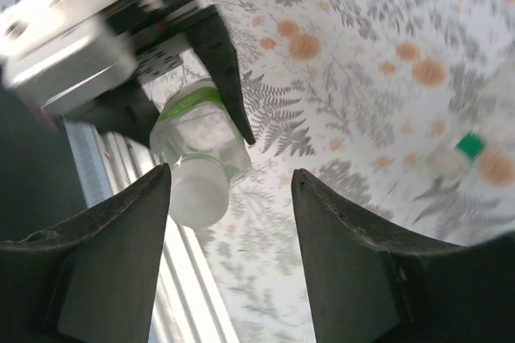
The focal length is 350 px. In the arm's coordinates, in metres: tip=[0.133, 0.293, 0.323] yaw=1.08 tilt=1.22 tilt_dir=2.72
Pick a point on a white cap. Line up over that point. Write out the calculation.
White cap: at (200, 191)
Spot straight below the gripper: (279, 229)
Offset right in the picture ≈ -0.019 m
Offset up in the picture ≈ -0.003 m
Picture right, in the arm's axes = (cos(yaw), sin(yaw)) = (cos(1.08), sin(1.08)) = (0.471, 0.882)
Picture up, in the arm's axes = (-sin(yaw), cos(yaw)) = (-0.882, 0.471)
Move = offset right * picture right + offset up * picture up = -0.019 * (0.471, 0.882) + (-0.003) * (-0.882, 0.471) = (-0.006, -0.018) m
Goal = tip + move = (0.133, 0.293) + (-0.006, -0.018) = (0.127, 0.275) m
Length of the move = sqrt((-0.006)^2 + (-0.018)^2) = 0.019 m
Lined up before moving (within 0.02 m)? 0.019 < 0.02, so yes
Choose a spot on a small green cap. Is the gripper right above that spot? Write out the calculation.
Small green cap: at (471, 146)
Spot straight below the gripper: (279, 229)
Offset right in the picture ≈ 0.224 m
Offset up in the picture ≈ 0.086 m
Picture right, in the arm's axes = (cos(yaw), sin(yaw)) = (cos(1.08), sin(1.08)) = (0.471, 0.882)
Picture up, in the arm's axes = (-sin(yaw), cos(yaw)) = (-0.882, 0.471)
Move = offset right * picture right + offset up * picture up = 0.224 * (0.471, 0.882) + 0.086 * (-0.882, 0.471) = (0.030, 0.238) m
Goal = tip + move = (0.133, 0.293) + (0.030, 0.238) = (0.163, 0.531) m
Length of the move = sqrt(0.030^2 + 0.238^2) = 0.240 m
Lined up (within 0.02 m)? 0.240 >= 0.02, so no
